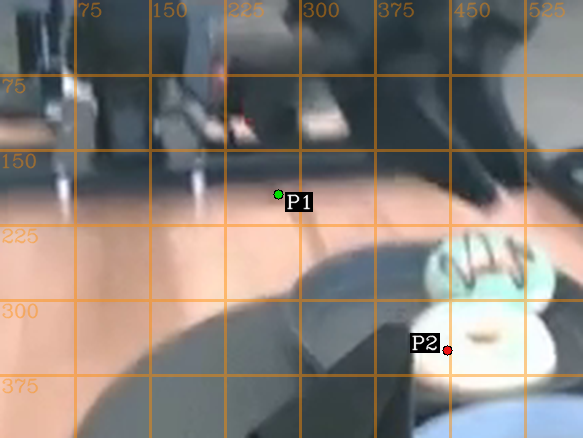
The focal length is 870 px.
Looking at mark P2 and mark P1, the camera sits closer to mark P2.
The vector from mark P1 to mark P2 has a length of 13 inches.
